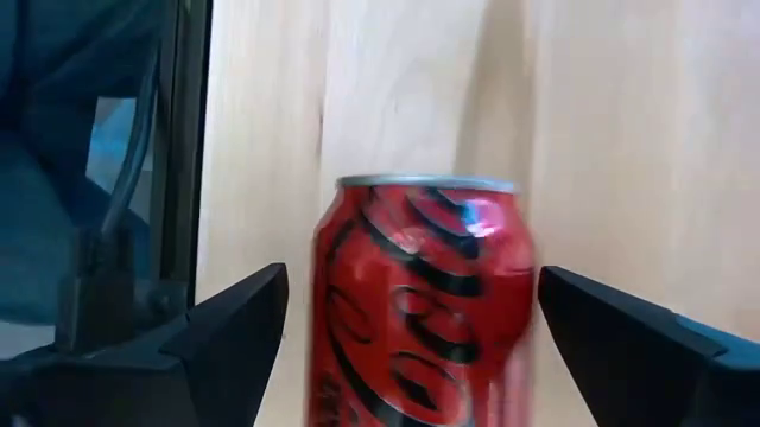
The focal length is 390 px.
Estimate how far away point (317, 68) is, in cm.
15.5
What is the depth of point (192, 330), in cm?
6.7
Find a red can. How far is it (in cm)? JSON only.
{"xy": [415, 310], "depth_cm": 8.5}
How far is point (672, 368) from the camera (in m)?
0.06
